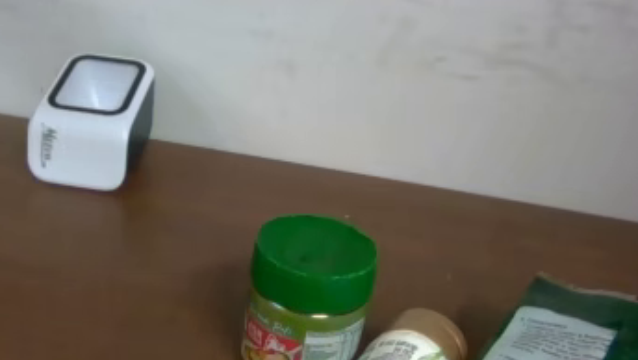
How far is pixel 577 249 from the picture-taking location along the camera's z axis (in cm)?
56.3

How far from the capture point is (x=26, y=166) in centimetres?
53.7

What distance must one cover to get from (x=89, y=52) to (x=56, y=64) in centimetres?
4.2

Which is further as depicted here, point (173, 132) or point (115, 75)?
point (173, 132)

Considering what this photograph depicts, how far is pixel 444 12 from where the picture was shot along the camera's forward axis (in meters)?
0.571

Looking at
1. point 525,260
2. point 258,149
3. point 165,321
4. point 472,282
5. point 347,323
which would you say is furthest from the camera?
point 258,149

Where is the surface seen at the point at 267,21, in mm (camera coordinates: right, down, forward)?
(-51, -152, 586)

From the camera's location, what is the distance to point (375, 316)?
1.375 feet

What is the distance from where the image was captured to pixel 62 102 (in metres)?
0.516

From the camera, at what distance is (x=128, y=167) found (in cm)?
52.0

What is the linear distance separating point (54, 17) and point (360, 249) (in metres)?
0.450

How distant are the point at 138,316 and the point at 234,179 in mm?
230

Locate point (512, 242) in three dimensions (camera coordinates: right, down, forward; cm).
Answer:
(16.9, 5.6, 55.7)

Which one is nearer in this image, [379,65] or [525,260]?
[525,260]

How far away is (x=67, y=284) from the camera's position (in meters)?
0.389

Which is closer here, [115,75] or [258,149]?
[115,75]

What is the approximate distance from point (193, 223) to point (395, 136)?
0.235 m

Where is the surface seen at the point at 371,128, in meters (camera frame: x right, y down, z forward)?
(0.051, -0.050, 0.621)

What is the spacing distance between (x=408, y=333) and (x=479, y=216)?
11.36 inches

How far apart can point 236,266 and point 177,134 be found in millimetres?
245

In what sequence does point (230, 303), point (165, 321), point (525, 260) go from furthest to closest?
point (525, 260), point (230, 303), point (165, 321)

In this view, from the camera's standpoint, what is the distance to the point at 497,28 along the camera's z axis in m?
0.574

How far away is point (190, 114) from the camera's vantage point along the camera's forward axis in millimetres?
629
